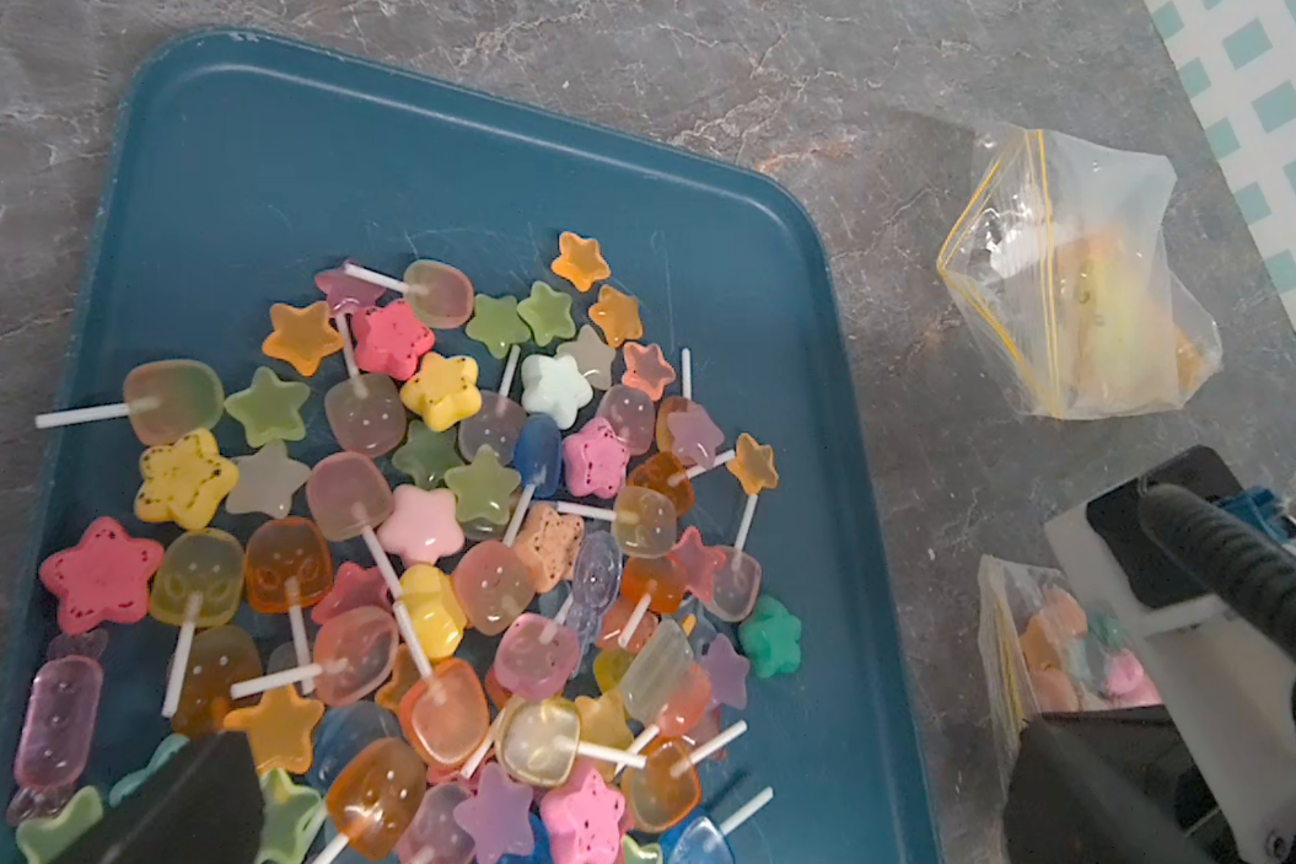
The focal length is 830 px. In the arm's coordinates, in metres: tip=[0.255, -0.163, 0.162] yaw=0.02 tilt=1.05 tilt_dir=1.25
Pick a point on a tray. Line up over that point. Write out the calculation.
Tray: at (249, 162)
Spot straight below the gripper: (348, 783)
Gap right in the picture: about -0.052 m
Gap up in the picture: about 0.159 m
Picture right, in the arm's axes = (cos(yaw), sin(yaw)) = (cos(0.02), sin(0.02)) = (1.000, 0.020)
Picture up, in the arm's axes = (-sin(yaw), cos(yaw)) = (-0.020, 1.000)
Move = gap right * picture right + gap up * picture up = -0.052 * (1.000, 0.020) + 0.159 * (-0.020, 1.000) = (-0.055, 0.158) m
Goal = tip + move = (0.255, -0.163) + (-0.055, 0.158) = (0.200, -0.005) m
Length of the move = sqrt((-0.055)^2 + 0.158^2) = 0.167 m
Lined up before moving (within 0.02 m)? 0.167 >= 0.02, so no
